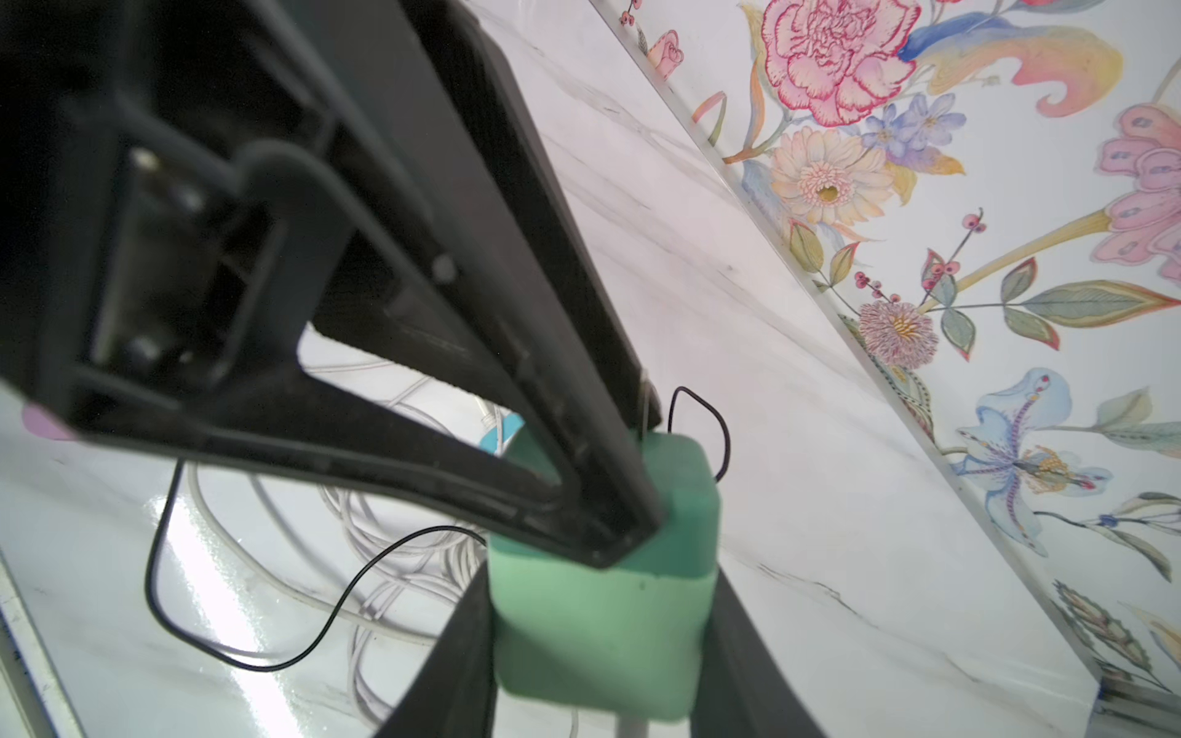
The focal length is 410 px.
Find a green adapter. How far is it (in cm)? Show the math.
Pixel: (600, 634)
Endpoints: (488, 549), (714, 585)
Size in pixels = sqrt((714 - 488)^2 + (585 - 549)^2) = 229 px
True size: about 4.0 cm
Depth = focal length * true size / size in pixels = 410 * 4.0 / 229 = 7.2 cm
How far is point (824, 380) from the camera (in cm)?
48.5
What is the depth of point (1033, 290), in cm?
39.0
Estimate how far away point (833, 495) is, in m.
0.441
